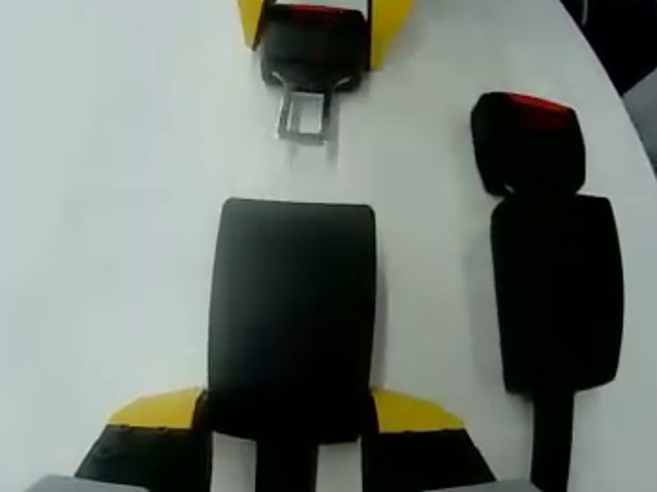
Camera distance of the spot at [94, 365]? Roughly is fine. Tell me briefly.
The spot at [94, 365] lies at roughly 13 cm from the camera.

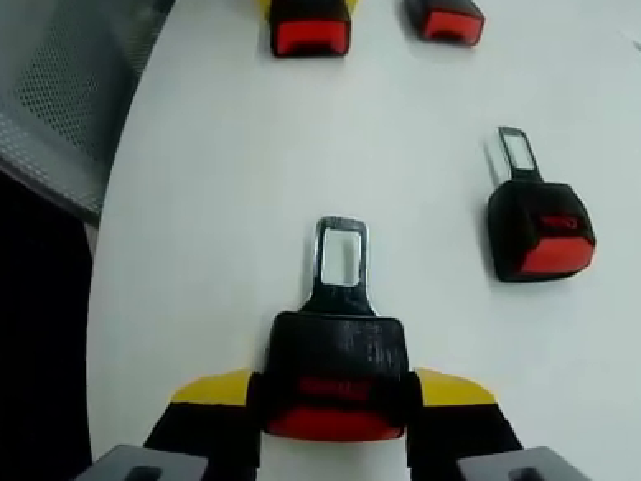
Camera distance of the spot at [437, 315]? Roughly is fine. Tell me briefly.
The spot at [437, 315] lies at roughly 15 cm from the camera.

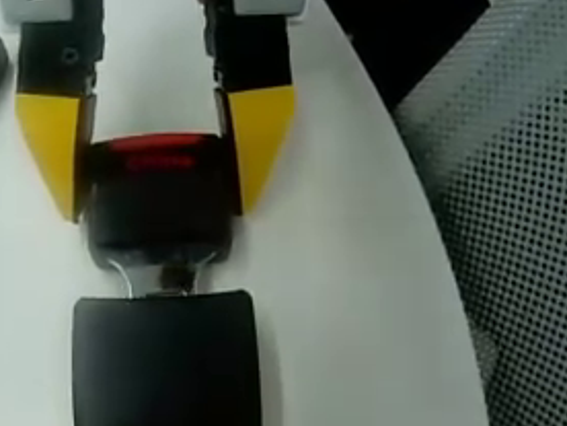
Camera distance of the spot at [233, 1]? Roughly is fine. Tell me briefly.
The spot at [233, 1] lies at roughly 12 cm from the camera.

